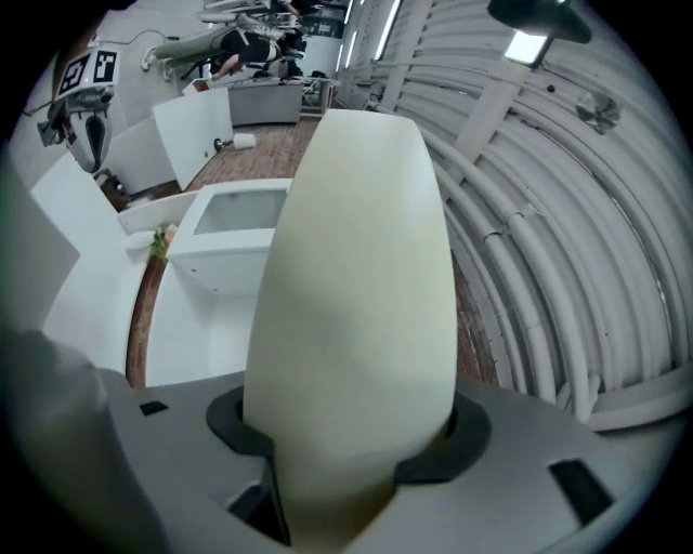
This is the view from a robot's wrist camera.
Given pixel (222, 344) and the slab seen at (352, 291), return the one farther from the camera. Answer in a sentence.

Comparing pixel (222, 344) with the slab seen at (352, 291), the object at greater depth is pixel (222, 344).

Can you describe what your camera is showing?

A large cream-coloured gripper piece fills the middle of a fisheye view of a room with white box-like furniture, a wooden floor, a ribbed pale surface with pipes, and some people in the background.

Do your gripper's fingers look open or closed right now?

They look closed.

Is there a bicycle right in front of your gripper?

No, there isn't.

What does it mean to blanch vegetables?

Boil them briefly, then chill in ice water.

